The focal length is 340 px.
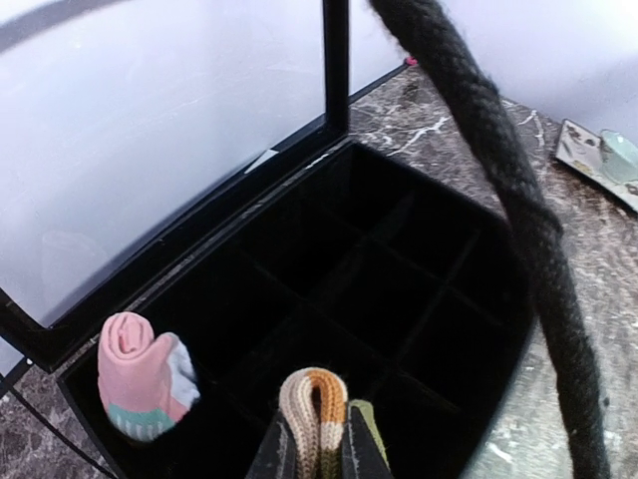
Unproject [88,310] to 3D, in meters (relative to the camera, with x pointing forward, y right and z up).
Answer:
(0.203, -0.157, -0.049)

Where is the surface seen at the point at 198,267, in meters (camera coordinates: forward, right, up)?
(0.249, -0.085, -0.020)

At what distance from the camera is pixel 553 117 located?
63.8cm

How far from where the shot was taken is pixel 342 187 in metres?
0.344

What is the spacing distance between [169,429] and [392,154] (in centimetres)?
42.2

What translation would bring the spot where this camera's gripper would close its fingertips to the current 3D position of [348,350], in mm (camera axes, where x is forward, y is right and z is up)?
(137, 24, -22)

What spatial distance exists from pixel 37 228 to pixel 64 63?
9.9 cm

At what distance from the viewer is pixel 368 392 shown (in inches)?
8.25

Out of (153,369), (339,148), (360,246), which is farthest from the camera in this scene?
(339,148)

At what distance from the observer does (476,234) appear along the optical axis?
293 mm

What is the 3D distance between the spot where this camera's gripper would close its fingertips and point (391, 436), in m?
0.134

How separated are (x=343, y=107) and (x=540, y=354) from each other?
0.318 meters

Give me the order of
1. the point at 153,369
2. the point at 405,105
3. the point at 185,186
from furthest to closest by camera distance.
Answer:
the point at 405,105 → the point at 185,186 → the point at 153,369

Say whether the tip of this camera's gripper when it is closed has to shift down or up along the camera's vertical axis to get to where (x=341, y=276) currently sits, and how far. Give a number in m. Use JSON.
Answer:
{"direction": "up", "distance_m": 0.026}

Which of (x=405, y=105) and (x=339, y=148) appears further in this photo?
(x=405, y=105)

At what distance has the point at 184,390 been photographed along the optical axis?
20.2cm

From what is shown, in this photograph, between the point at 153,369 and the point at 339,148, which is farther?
the point at 339,148

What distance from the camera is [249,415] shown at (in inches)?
7.78

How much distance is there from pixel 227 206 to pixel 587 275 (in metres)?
0.423

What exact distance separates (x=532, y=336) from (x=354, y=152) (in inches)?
9.60

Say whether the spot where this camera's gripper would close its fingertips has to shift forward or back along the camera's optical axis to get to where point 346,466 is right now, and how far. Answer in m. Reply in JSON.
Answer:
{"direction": "back", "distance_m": 0.032}

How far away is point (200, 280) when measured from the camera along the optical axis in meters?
0.251

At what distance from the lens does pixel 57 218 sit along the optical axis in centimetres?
17.4

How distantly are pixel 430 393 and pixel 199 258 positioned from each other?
19.2cm

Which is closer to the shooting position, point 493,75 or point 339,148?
point 339,148

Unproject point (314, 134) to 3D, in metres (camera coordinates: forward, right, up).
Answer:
(0.332, 0.004, 0.107)

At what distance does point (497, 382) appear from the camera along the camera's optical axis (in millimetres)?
198
